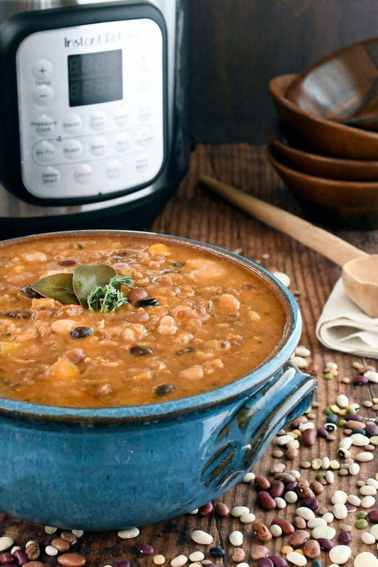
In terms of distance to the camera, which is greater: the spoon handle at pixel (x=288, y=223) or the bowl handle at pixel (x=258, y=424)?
The spoon handle.

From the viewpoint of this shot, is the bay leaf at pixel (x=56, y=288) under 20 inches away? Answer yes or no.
No.

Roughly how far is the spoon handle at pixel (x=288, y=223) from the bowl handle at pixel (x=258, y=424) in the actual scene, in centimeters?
45.5 centimeters.

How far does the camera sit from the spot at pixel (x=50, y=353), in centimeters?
74.7 centimeters.

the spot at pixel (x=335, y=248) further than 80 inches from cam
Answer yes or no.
No.

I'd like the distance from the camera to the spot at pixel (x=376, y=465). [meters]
0.841 meters.

